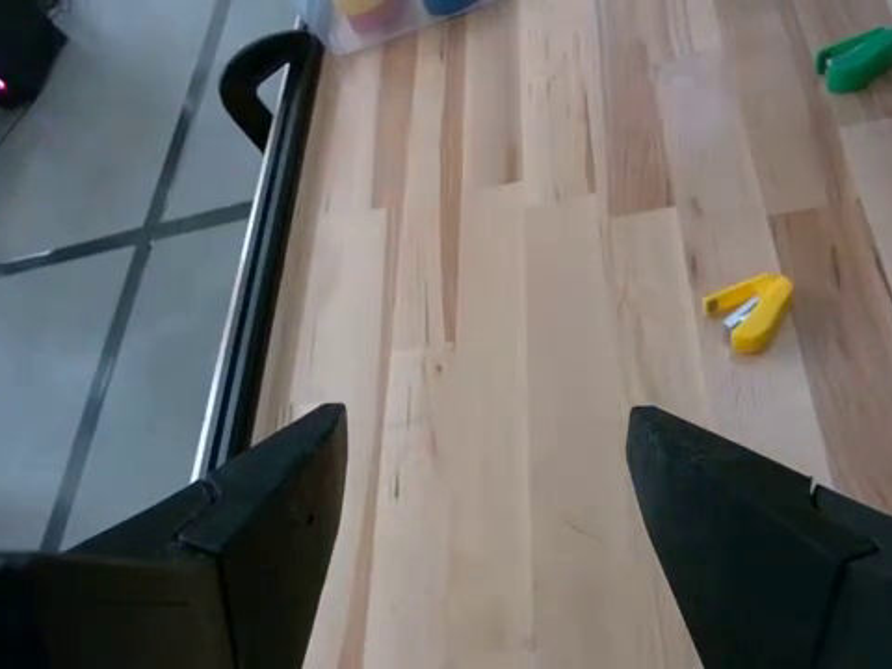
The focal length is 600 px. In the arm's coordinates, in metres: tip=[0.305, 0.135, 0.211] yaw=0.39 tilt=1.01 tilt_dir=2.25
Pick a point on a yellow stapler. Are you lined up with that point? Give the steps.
Yellow stapler: pixel (759, 296)
Going straight down, the gripper lands at: (660, 620)
Offset right in the picture ≈ 0.077 m
Offset up in the picture ≈ 0.137 m
Picture right, in the arm's axes = (cos(yaw), sin(yaw)) = (cos(0.39), sin(0.39)) = (0.925, 0.380)
Picture up, in the arm's axes = (-sin(yaw), cos(yaw)) = (-0.380, 0.925)
Move = offset right × picture right + offset up × picture up = 0.077 × (0.925, 0.380) + 0.137 × (-0.380, 0.925) = (0.019, 0.156) m
Goal = tip + move = (0.305, 0.135) + (0.019, 0.156) = (0.324, 0.291) m
Distance to move = √(0.019² + 0.156²) = 0.157 m
Lined up (within 0.02 m)? 0.157 ≥ 0.02, so no
